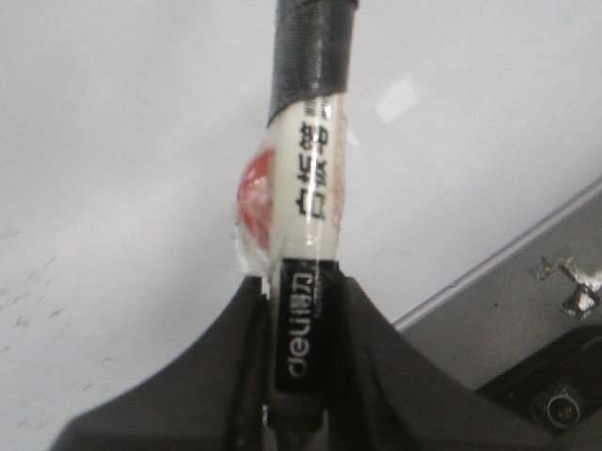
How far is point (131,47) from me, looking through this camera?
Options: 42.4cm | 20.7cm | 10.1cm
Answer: 20.7cm
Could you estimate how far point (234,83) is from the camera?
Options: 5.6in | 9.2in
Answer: 9.2in
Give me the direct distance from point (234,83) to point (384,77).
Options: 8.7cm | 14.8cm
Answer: 8.7cm
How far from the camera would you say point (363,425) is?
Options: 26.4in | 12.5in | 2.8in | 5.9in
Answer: 2.8in
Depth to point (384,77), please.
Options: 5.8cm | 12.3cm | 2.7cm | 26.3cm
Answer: 26.3cm
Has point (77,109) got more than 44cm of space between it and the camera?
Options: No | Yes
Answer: No
